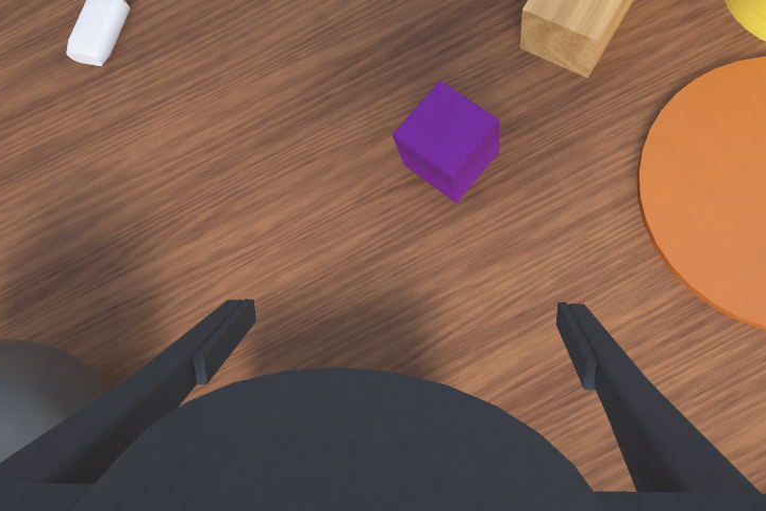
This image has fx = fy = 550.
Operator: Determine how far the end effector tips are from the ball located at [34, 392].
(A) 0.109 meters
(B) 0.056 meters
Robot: (A) 0.109 meters
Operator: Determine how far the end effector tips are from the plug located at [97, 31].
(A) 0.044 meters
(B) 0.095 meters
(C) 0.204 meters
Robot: (C) 0.204 meters
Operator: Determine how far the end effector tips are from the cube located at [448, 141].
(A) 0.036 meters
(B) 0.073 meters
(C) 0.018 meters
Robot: (B) 0.073 meters
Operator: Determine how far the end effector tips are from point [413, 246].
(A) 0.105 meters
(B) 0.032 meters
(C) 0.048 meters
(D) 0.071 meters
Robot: (D) 0.071 meters
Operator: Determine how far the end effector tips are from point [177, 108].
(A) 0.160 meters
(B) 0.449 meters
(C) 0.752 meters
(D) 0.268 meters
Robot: (A) 0.160 meters
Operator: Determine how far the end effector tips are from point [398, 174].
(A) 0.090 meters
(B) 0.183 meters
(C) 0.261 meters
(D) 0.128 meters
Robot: (A) 0.090 meters
